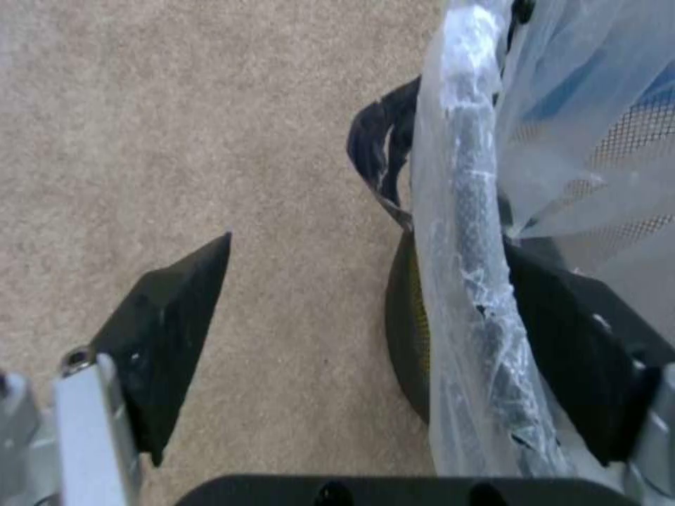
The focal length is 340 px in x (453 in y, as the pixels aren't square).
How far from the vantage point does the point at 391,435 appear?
1.051 feet

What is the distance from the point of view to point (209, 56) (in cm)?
37.4

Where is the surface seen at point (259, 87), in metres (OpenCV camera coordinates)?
(-0.086, -0.137, 0.372)

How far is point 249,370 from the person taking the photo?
1.082ft

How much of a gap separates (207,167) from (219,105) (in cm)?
5.3

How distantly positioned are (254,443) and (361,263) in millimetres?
163

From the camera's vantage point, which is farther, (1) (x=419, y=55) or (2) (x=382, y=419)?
(1) (x=419, y=55)

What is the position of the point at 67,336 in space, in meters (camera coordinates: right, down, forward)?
(-0.266, 0.060, 0.332)

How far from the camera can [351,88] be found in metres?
0.373

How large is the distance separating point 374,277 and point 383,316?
0.099 feet

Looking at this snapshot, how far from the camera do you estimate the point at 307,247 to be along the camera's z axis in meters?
0.350

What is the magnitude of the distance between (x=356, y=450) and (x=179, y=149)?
0.951 feet

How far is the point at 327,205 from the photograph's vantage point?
0.357m

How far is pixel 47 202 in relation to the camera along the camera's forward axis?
349 mm

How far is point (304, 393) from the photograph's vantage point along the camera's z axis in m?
0.327

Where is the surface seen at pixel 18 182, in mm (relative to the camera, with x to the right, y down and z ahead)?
(-331, -57, 350)

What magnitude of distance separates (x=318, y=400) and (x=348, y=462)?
0.049m

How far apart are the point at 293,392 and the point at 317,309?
0.207 feet

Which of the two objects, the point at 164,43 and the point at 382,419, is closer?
the point at 382,419

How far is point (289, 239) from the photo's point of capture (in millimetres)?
351
